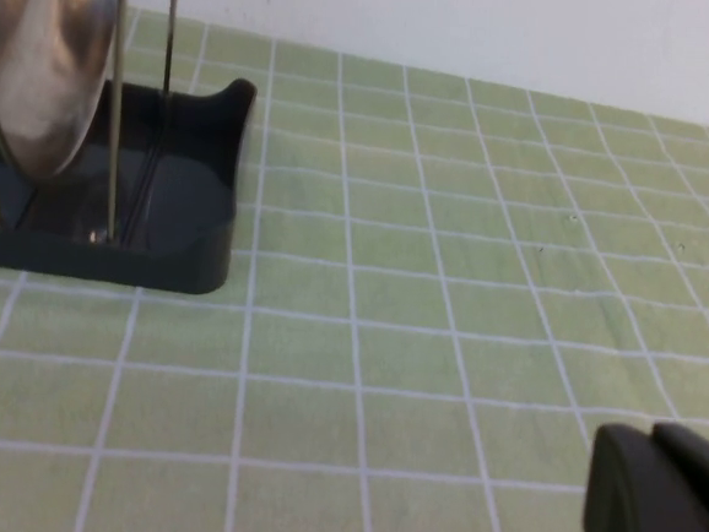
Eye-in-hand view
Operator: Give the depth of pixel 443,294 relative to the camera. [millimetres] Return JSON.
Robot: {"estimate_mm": 384}
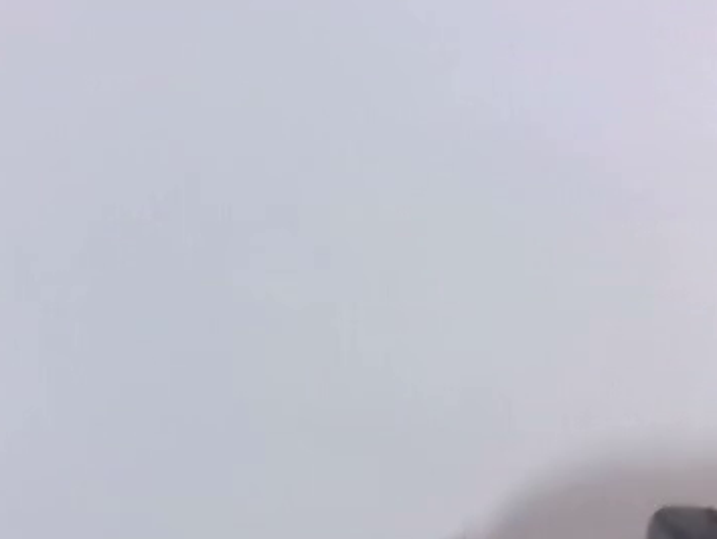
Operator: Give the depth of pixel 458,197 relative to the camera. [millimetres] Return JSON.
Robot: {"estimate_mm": 514}
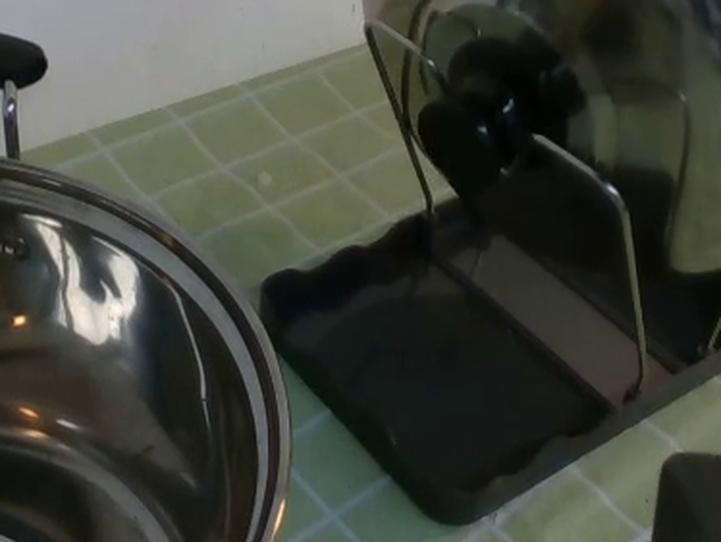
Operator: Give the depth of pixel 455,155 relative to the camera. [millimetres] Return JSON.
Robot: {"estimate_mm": 465}
